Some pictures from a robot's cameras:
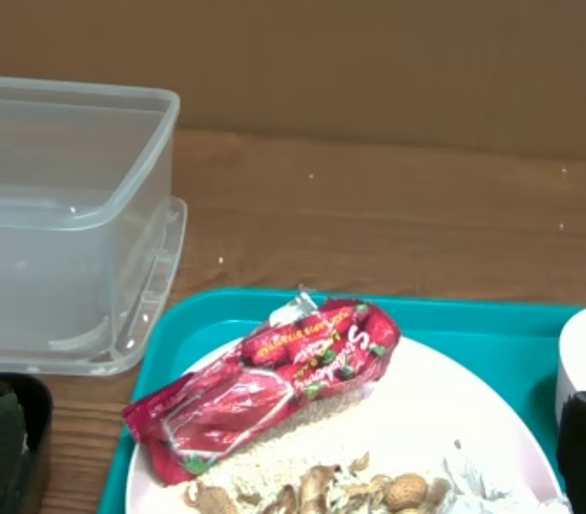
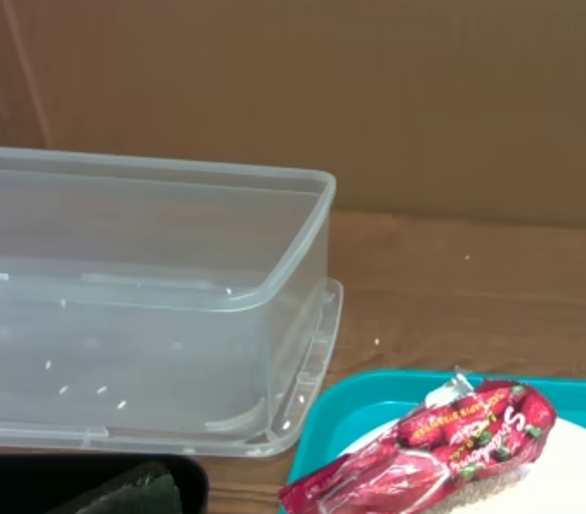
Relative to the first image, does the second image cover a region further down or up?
up

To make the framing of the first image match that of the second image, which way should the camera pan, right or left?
left

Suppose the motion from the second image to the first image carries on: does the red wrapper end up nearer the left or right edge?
left

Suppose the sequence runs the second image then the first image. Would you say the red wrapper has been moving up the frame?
yes

